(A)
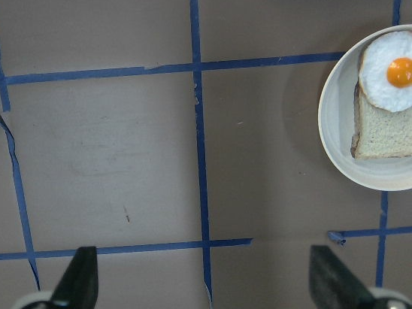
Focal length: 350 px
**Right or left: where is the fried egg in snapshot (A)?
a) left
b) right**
b

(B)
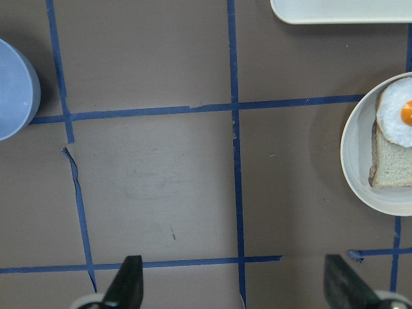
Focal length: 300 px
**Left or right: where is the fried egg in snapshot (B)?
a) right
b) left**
a

